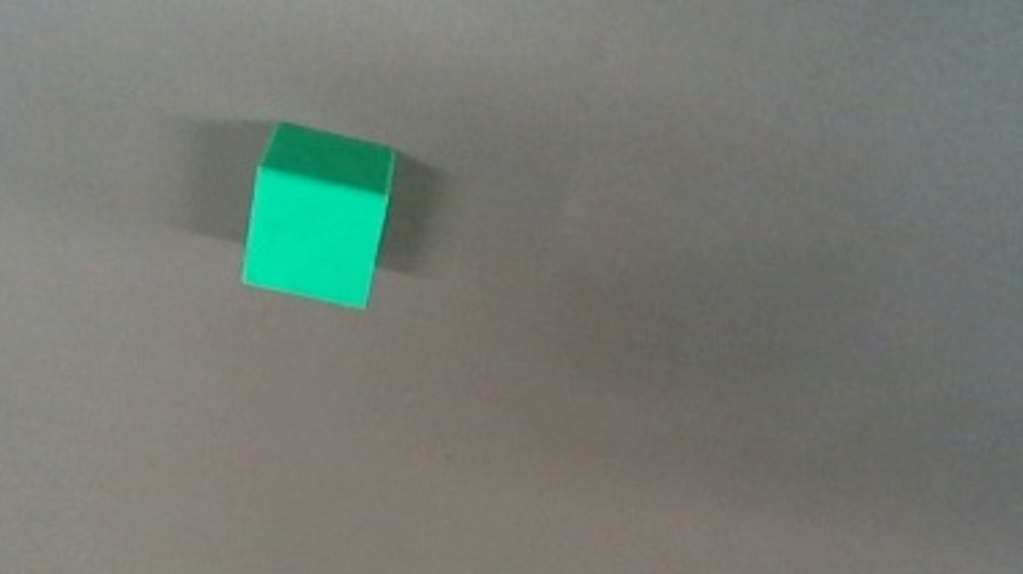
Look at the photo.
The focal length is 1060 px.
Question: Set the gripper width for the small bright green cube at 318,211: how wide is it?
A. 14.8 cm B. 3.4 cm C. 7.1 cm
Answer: B

